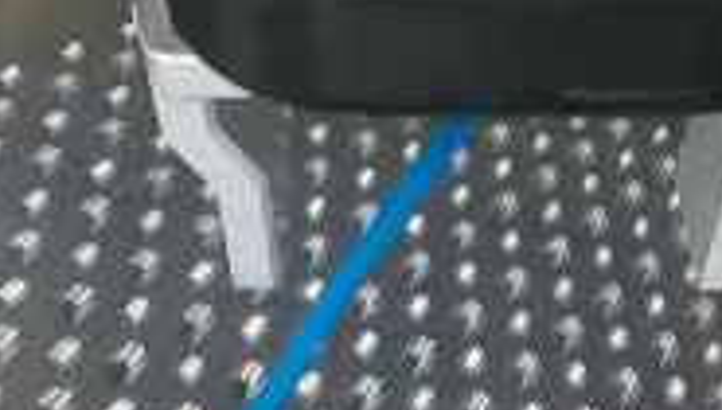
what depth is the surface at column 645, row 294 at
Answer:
It's about 331 mm away.
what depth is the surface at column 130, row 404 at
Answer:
It's about 266 mm away.
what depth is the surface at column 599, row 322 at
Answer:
It's about 319 mm away.
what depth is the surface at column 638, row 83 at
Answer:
It's about 91 mm away.
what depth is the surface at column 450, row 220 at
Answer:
It's about 330 mm away.
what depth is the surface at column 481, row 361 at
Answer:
It's about 301 mm away.
